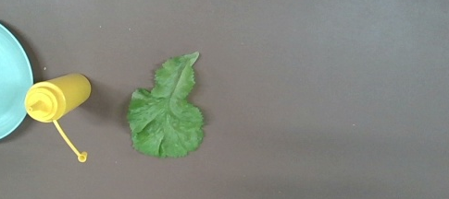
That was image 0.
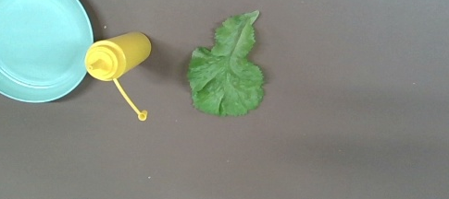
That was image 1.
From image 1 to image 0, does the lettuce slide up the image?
No.
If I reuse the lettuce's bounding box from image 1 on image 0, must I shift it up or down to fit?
Down.
